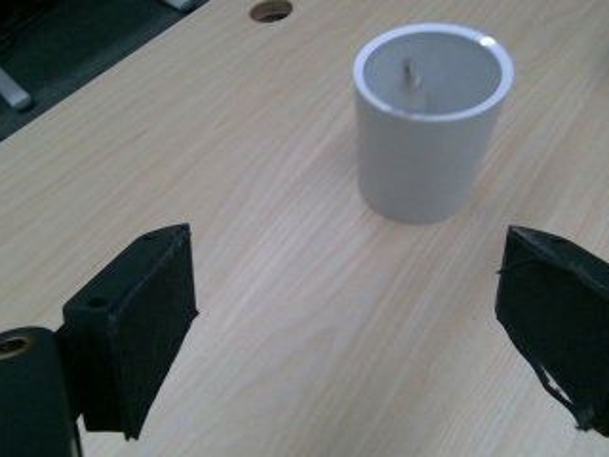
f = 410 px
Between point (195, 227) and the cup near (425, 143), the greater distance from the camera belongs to point (195, 227).
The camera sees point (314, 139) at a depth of 342 mm.
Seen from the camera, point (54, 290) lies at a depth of 293 mm.
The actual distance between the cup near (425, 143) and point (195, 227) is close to 175 mm.
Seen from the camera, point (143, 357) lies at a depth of 75 mm.
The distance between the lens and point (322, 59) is 400 mm.
